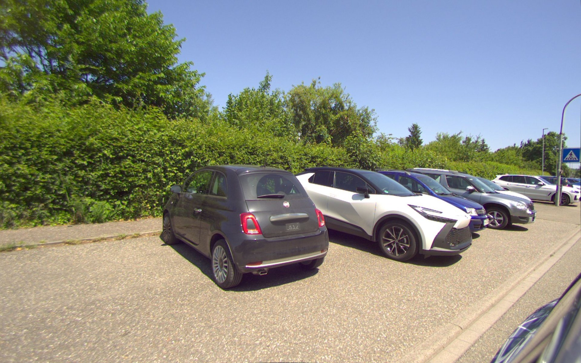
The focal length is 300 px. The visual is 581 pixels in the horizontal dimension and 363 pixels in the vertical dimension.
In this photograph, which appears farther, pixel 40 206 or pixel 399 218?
pixel 40 206

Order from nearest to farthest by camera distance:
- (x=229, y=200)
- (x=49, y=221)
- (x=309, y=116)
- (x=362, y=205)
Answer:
(x=229, y=200)
(x=362, y=205)
(x=49, y=221)
(x=309, y=116)

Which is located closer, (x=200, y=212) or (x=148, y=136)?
(x=200, y=212)

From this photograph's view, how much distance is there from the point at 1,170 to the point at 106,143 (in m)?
1.88

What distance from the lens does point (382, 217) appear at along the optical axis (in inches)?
218

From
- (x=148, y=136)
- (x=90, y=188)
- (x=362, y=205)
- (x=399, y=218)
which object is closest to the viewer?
(x=399, y=218)

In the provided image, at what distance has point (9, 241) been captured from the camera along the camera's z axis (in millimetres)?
4900

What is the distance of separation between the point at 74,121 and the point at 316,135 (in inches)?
480

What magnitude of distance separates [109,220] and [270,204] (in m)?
4.99

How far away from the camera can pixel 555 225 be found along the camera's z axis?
9.97m

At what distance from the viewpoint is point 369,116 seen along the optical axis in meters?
21.7

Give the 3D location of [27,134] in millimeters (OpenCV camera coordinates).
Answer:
(-5250, -846, 6081)

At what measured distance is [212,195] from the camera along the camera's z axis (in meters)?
4.20

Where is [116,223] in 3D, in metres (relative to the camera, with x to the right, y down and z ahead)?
(-3.78, 0.97, 6.67)

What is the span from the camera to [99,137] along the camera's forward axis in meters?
6.91

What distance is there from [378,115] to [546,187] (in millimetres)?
10926

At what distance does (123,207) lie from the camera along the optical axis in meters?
7.18

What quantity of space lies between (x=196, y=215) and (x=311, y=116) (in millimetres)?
13590

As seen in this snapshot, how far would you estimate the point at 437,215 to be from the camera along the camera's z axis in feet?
16.3

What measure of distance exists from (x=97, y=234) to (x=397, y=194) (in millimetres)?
5619

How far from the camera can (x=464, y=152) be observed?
27.0 metres

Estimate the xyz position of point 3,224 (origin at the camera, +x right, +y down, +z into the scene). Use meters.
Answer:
(-5.41, 0.85, 5.75)

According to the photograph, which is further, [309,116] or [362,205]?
[309,116]
